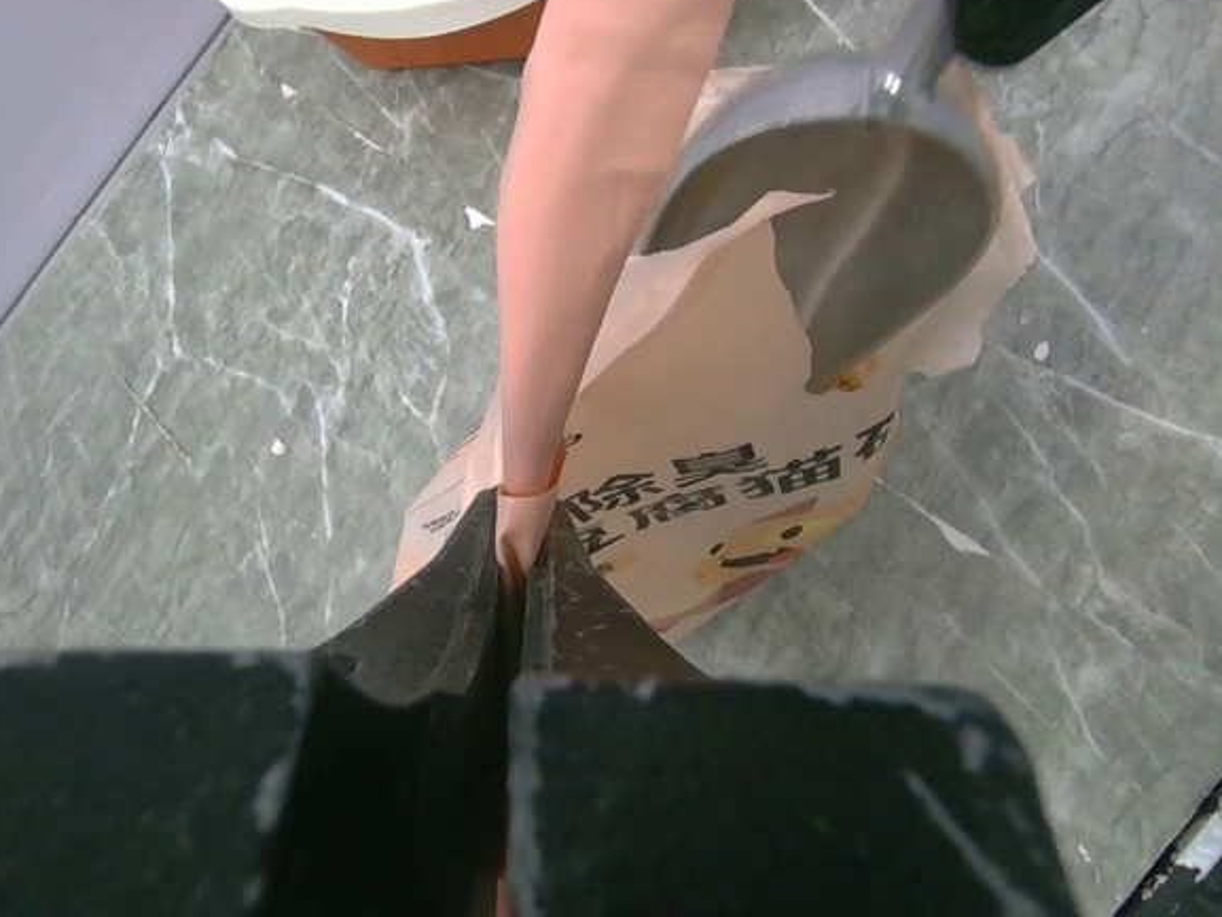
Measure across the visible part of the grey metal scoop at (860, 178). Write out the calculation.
Actual size ≈ 6.3 cm
Opposite edges: (775, 70), (948, 289)
Size in the image = √((948 − 775)² + (289 − 70)²) = 279 px
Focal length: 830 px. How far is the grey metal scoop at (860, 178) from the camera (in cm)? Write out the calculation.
Distance = focal length × actual size / size in the image = 830 × 6.3 / 279 = 18.7 cm
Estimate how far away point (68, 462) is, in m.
0.55
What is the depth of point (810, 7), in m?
0.43
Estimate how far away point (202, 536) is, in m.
0.49
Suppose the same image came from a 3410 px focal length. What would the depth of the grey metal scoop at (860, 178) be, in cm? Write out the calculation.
Distance = focal length × actual size / size in the image = 3410 × 6.3 / 279 = 77.0 cm
